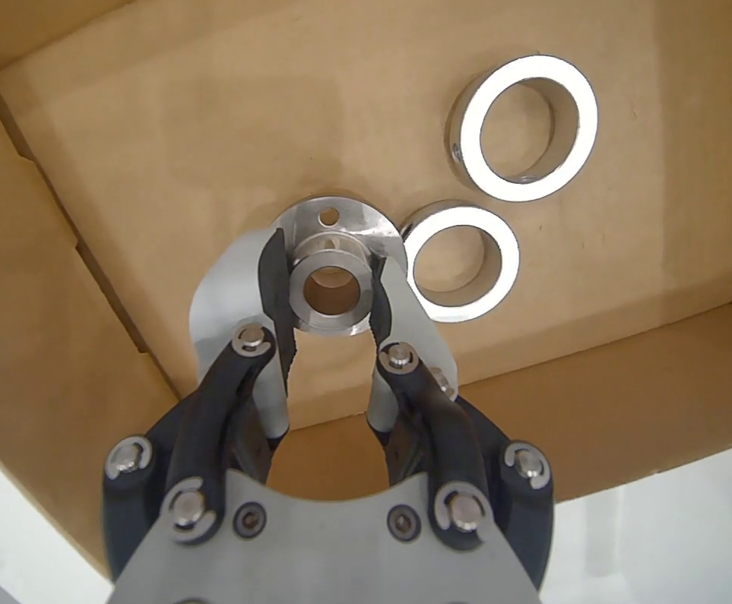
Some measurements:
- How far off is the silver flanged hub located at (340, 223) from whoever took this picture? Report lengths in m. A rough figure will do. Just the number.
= 0.14
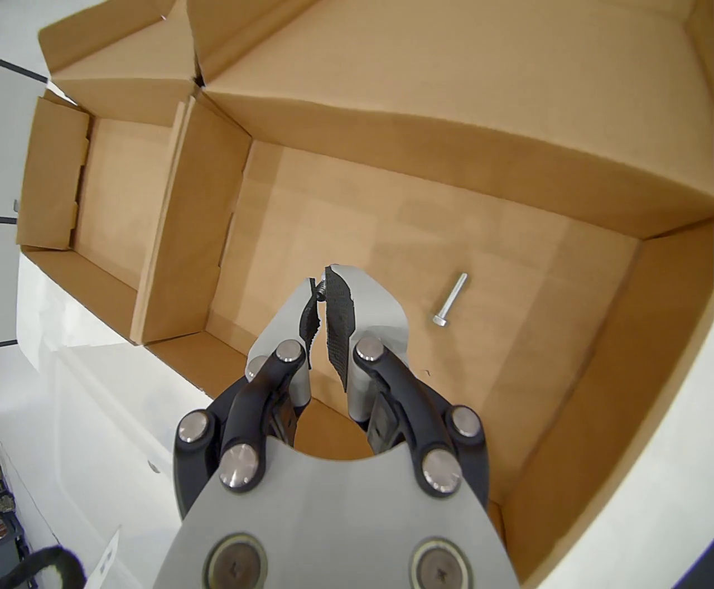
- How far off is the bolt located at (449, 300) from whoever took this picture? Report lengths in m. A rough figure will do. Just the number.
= 0.18
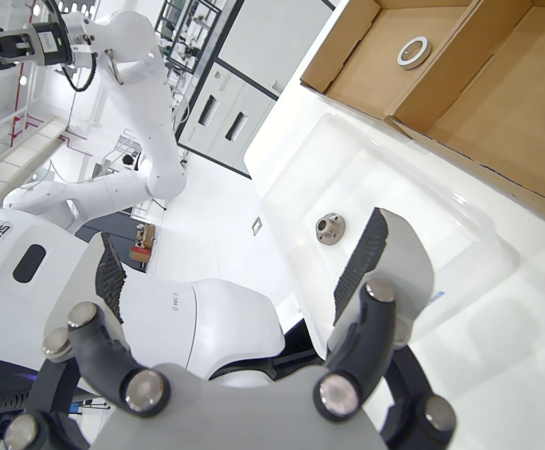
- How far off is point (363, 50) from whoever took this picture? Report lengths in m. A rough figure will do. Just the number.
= 0.53
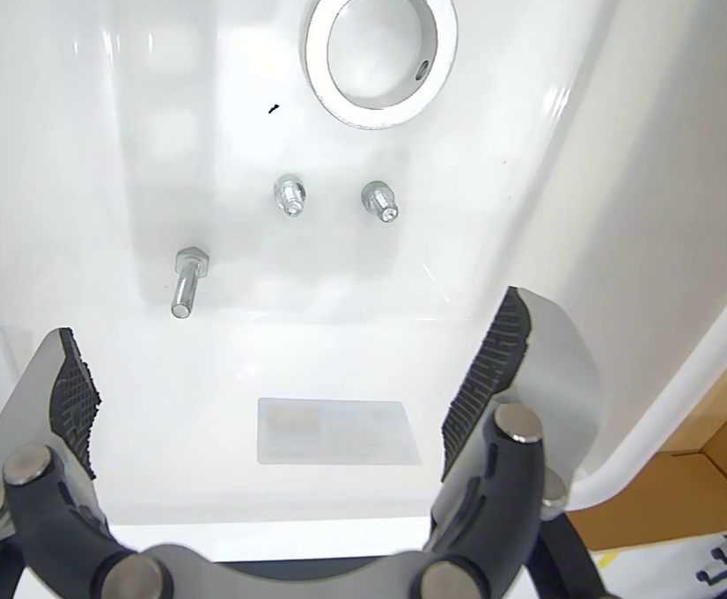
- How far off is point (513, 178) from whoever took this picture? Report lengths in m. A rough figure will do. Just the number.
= 0.19
